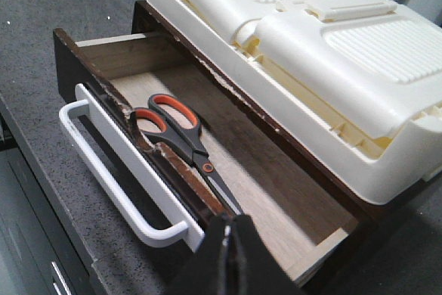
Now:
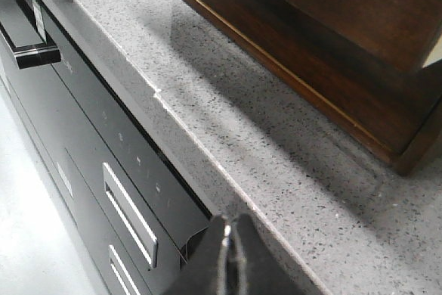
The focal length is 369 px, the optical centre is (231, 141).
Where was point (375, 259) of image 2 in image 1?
out of view
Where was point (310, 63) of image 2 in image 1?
hidden
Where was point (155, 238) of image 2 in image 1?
out of view
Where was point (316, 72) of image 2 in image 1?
hidden
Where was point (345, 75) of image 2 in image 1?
hidden
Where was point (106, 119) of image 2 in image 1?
[55, 235]
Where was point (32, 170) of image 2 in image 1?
out of view
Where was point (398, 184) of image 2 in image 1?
out of view
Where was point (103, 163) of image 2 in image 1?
[52, 262]
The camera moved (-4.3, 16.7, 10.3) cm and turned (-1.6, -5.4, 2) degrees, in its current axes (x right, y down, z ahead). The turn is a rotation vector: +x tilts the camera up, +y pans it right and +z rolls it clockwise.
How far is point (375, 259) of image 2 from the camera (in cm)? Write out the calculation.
Match in image 1: out of view, so can't triangulate
Estimated depth: about 23.3 cm
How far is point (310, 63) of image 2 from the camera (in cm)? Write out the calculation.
Match in image 1: hidden, so can't triangulate
Estimated depth: about 32.7 cm
